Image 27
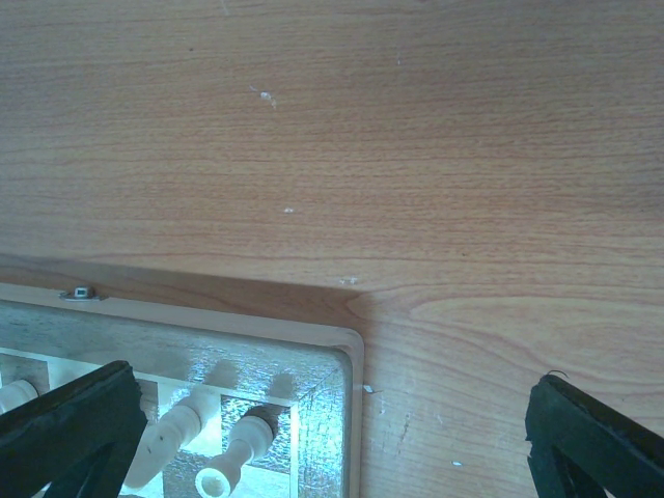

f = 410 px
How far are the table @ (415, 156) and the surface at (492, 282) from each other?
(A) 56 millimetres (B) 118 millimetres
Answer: A
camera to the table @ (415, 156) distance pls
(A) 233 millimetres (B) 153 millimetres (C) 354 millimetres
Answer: B
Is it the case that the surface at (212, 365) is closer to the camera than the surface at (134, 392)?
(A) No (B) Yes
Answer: A
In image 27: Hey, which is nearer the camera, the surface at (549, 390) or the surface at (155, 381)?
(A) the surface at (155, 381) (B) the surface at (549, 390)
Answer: B
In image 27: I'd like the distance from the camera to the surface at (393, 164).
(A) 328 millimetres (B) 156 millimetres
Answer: B
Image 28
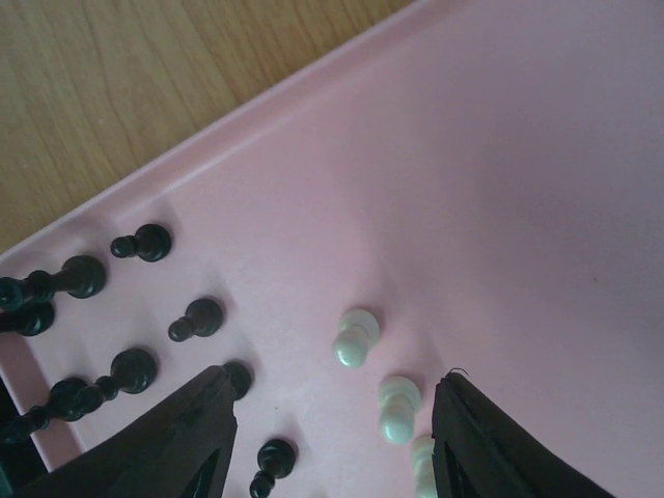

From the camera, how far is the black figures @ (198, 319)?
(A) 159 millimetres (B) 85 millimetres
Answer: A
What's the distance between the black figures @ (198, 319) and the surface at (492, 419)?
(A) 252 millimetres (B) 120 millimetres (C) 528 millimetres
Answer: B
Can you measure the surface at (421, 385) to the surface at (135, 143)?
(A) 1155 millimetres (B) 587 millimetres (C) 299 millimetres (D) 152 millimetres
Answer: D
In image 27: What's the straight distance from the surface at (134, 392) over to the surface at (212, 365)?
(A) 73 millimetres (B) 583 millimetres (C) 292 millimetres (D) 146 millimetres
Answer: A
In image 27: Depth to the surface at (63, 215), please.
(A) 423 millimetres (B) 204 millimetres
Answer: B
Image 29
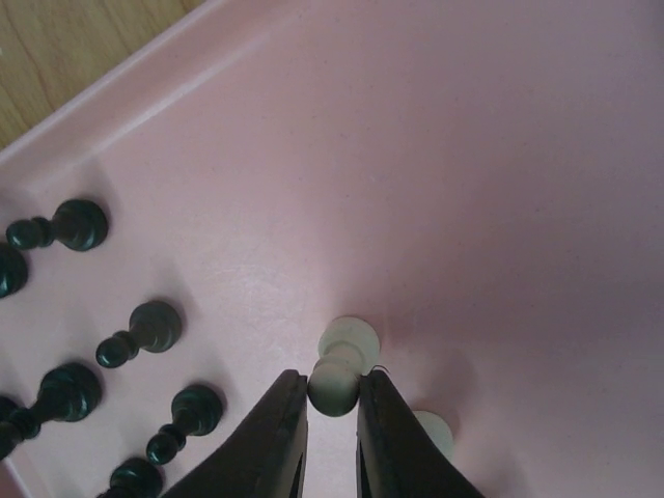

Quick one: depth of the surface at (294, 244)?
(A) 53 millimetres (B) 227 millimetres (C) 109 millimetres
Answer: C
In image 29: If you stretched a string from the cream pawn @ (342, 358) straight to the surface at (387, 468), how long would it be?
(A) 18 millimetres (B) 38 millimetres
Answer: B
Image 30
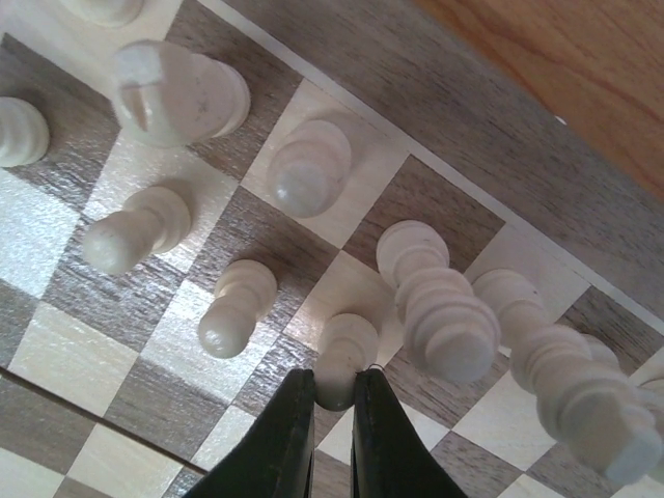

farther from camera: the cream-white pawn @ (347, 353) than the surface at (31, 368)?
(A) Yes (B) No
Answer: B
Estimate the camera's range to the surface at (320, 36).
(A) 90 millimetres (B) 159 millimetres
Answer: A
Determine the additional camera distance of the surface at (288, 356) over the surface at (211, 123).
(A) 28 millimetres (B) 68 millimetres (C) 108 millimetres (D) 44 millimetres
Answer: D
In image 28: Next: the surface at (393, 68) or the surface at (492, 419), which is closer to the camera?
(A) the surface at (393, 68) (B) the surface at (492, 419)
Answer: B
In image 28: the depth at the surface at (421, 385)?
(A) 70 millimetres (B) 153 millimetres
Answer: B
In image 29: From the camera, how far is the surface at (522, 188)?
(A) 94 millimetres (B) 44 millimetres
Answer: A
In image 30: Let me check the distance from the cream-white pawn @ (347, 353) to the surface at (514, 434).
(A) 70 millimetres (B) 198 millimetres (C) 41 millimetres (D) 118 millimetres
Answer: A
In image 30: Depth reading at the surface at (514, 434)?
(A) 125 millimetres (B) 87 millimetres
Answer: A
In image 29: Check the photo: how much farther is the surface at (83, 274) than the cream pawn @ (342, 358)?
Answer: 34 millimetres.
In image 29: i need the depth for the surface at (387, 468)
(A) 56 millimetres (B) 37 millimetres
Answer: A
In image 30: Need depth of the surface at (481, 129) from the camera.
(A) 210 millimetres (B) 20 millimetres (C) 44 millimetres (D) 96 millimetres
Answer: D
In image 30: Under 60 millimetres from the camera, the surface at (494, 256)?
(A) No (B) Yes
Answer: A
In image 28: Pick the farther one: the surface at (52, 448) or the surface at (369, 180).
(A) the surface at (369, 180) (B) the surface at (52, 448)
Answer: B
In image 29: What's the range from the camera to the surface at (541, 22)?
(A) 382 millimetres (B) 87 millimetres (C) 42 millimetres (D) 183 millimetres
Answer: B
